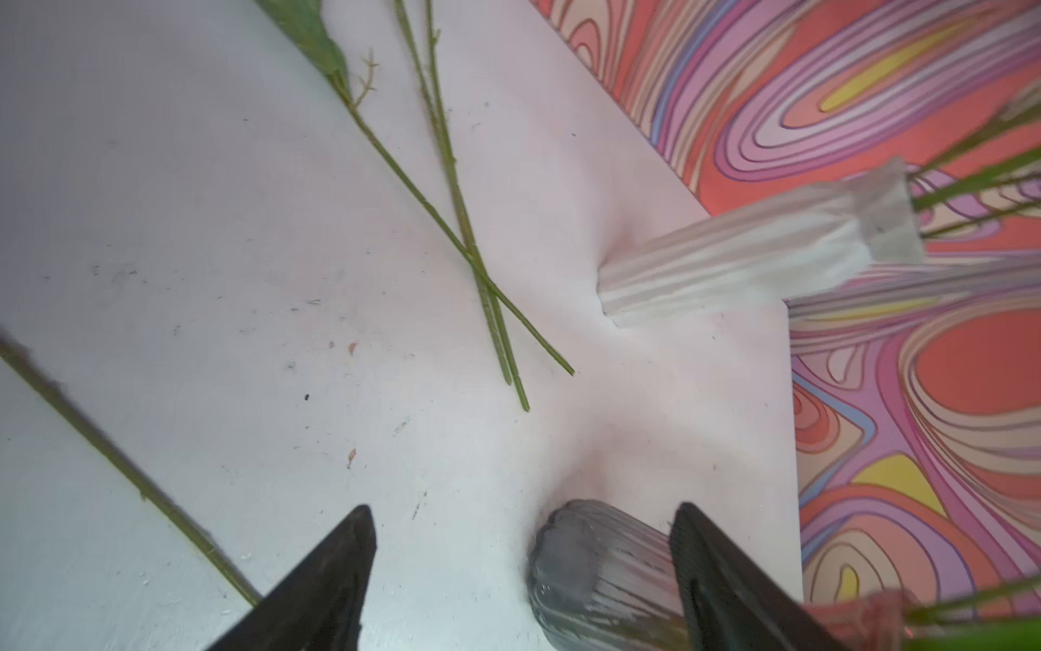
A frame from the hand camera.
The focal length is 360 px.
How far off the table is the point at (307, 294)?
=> 0mm
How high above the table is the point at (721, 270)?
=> 129mm
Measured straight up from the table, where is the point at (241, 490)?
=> 0mm
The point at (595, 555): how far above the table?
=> 60mm
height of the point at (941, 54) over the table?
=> 276mm
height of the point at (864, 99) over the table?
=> 208mm
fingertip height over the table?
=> 172mm
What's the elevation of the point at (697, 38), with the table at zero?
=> 96mm
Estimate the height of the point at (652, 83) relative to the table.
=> 30mm
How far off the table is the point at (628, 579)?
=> 86mm
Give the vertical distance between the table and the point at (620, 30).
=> 36mm
